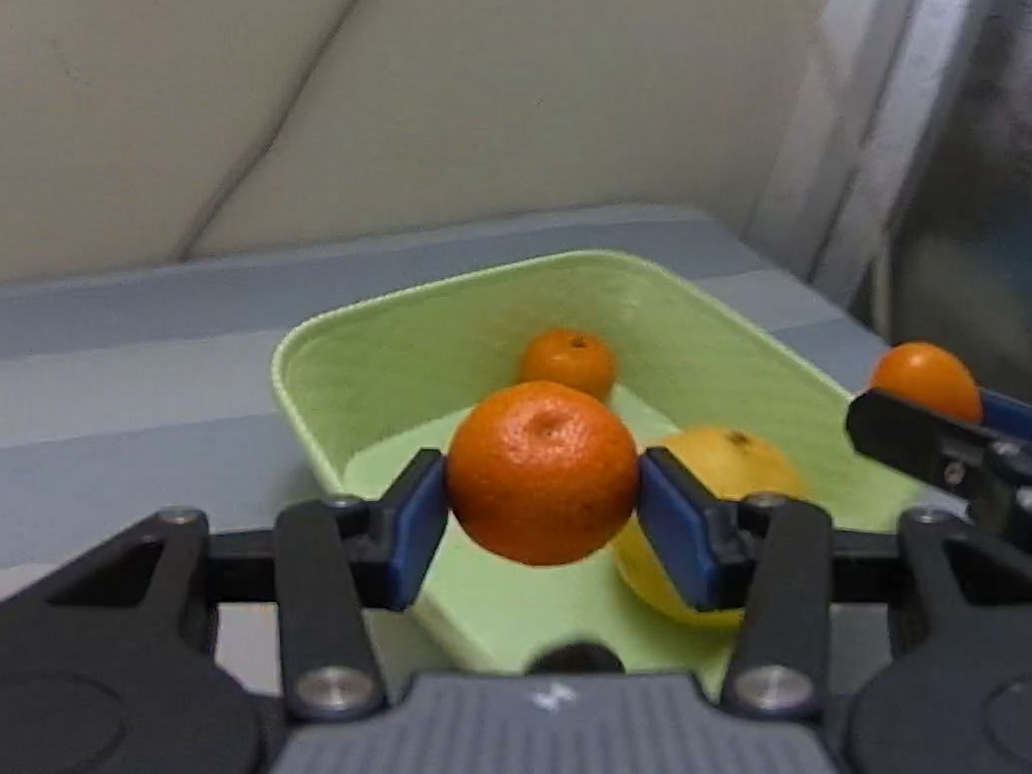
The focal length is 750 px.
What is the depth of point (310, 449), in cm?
19.2
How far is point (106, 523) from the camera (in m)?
0.21
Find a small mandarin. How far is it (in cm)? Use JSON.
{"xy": [567, 362], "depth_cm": 28.2}
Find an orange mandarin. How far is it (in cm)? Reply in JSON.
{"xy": [542, 471], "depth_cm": 13.1}
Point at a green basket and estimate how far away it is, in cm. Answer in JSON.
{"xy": [316, 367], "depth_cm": 24.1}
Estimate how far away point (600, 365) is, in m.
0.29
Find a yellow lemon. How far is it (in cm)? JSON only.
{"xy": [718, 451], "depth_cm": 20.7}
